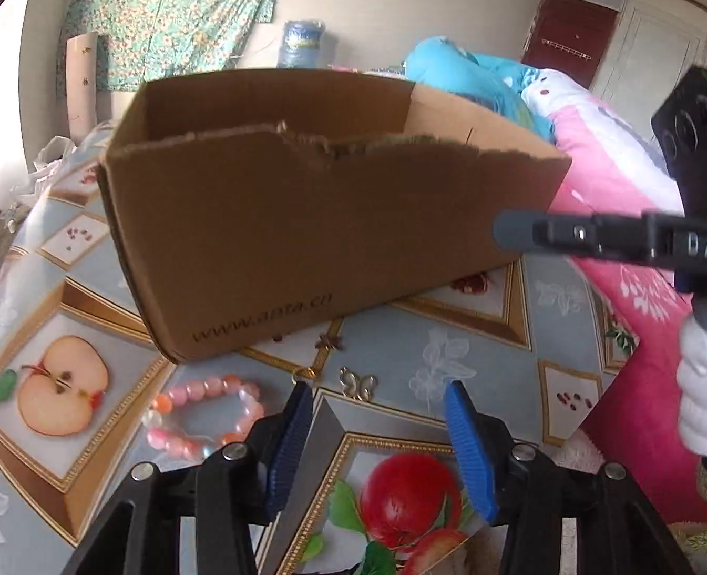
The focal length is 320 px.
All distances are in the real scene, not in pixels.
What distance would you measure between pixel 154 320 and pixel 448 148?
0.152 m

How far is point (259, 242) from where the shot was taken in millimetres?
126

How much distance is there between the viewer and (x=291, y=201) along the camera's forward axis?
12.0 centimetres

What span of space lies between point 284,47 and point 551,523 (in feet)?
6.974

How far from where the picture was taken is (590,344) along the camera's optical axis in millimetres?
216

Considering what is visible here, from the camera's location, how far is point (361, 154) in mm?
121

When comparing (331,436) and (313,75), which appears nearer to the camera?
(331,436)

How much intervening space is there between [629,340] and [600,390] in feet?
0.260

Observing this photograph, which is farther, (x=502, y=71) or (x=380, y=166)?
(x=502, y=71)

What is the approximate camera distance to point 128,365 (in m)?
0.145

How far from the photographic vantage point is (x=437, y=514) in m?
0.121

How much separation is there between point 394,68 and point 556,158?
0.765 m

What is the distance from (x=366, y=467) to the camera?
135mm

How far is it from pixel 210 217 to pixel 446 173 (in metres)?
0.108

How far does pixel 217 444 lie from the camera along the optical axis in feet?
0.420

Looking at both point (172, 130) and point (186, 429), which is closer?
point (186, 429)

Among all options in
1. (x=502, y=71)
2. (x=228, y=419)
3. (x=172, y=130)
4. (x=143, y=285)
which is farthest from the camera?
(x=502, y=71)

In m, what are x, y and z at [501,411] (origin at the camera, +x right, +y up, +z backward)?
(0.087, -0.072, -0.169)

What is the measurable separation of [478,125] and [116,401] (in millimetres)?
351

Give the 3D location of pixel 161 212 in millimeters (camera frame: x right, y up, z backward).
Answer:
(-65, 26, -94)

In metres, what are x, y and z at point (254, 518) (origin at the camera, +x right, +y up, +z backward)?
(-0.025, -0.054, -0.061)

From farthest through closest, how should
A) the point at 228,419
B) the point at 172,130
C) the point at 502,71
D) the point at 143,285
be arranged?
the point at 502,71
the point at 172,130
the point at 228,419
the point at 143,285

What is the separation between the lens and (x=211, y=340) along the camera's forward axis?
0.150 m
